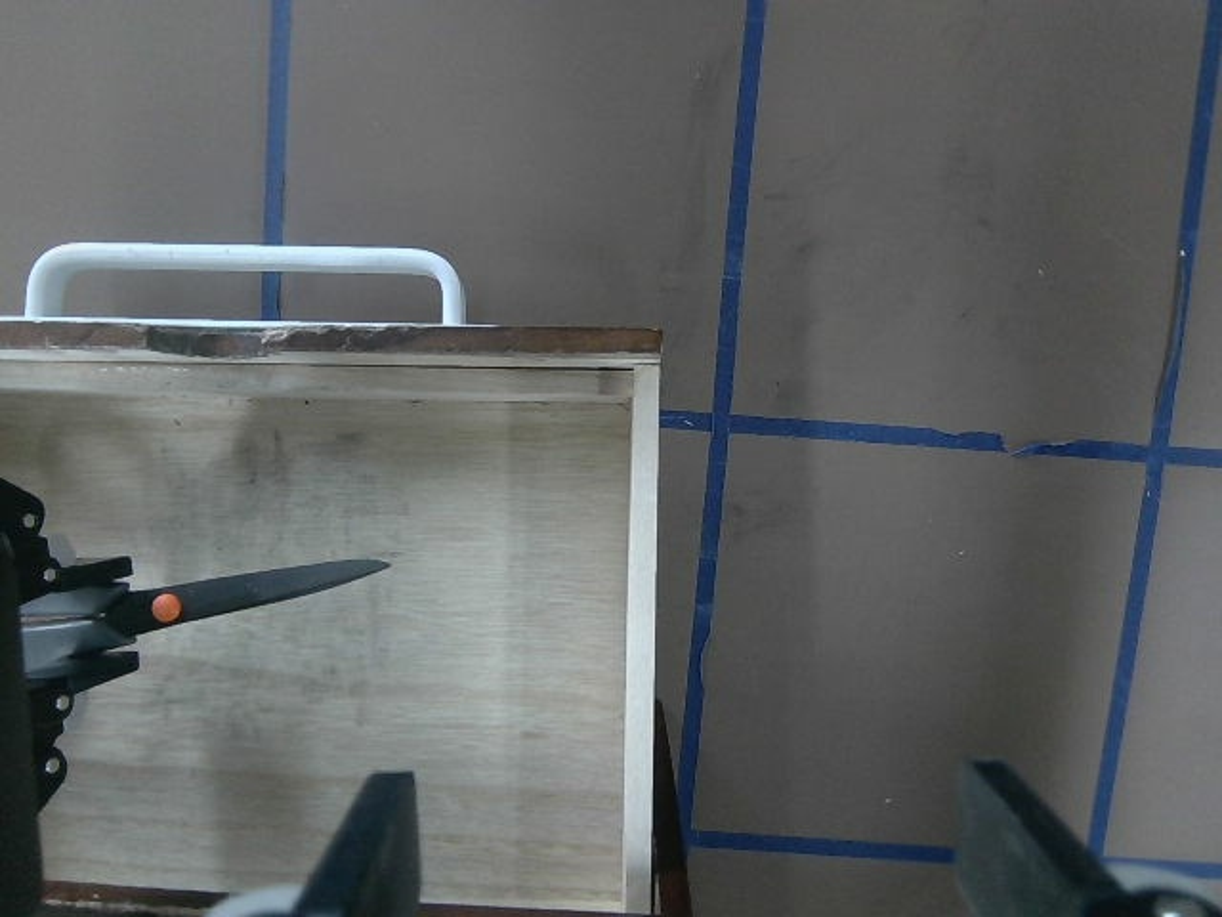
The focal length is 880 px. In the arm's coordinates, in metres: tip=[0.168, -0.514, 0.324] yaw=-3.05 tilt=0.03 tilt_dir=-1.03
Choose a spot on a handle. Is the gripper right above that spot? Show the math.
Handle: at (62, 262)
Where the gripper would land: (655, 586)
Error right in the image ≈ -0.225 m
Error up in the image ≈ 0.125 m
Image right, in the arm's axes = (cos(yaw), sin(yaw)) = (cos(-3.05), sin(-3.05)) = (-0.996, -0.091)
Image up, in the arm's axes = (-sin(yaw), cos(yaw)) = (0.091, -0.996)
Move = error right * image right + error up * image up = -0.225 * (-0.996, -0.091) + 0.125 * (0.091, -0.996) = (0.235, -0.104) m
New position = tip + move = (0.168, -0.514) + (0.235, -0.104) = (0.403, -0.618) m
Distance to move = sqrt(0.235^2 + (-0.104)^2) = 0.257 m
Lined up (within 0.02 m)? 0.257 >= 0.02, so no
